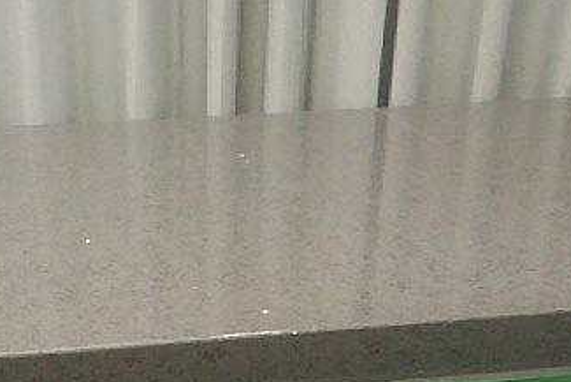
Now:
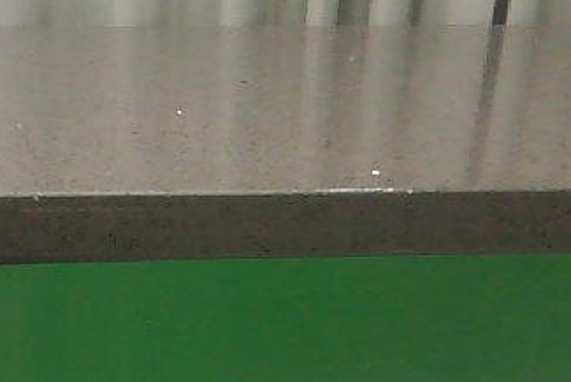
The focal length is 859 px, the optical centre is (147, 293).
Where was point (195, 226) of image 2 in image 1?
[106, 376]
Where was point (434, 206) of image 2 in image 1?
[318, 344]
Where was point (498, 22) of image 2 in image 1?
[381, 102]
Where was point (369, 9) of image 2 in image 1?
[264, 99]
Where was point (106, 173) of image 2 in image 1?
[20, 327]
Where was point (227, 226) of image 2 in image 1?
[135, 373]
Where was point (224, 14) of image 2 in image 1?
[129, 111]
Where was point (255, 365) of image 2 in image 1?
out of view
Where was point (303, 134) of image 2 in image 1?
[202, 265]
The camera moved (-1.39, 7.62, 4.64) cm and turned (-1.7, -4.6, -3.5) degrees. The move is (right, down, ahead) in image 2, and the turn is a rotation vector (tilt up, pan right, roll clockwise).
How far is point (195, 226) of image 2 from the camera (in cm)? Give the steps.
In image 1: (106, 376)
Lens distortion: small
With the camera's turn undone = (106, 376) rotated by (1.7, 4.6, 3.5) degrees = (171, 350)
Parallax in y = 350 − 226 = 124 px
Pixels from centre = 350 − 293 = 57 px
Depth = (focal length × move down − pixels from centre × move ahead) / parallax = (859 × 7.62 − 57 × 4.64) / 124 = (6545.58 − 264.48) / 124 = 6281.1 / 124 = 50.7 cm
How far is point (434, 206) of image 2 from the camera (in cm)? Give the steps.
In image 1: (318, 344)
Lens distortion: small
With the camera's turn undone = (318, 344) rotated by (1.7, 4.6, 3.5) degrees = (388, 332)
Parallax in y = 332 − 206 = 126 px
Pixels from centre = 332 − 293 = 39 px
Depth = (focal length × move down − pixels from centre × move ahead) / parallax = (859 × 7.62 − 39 × 4.64) / 126 = (6545.58 − 180.96) / 126 = 6364.62 / 126 = 50.5 cm
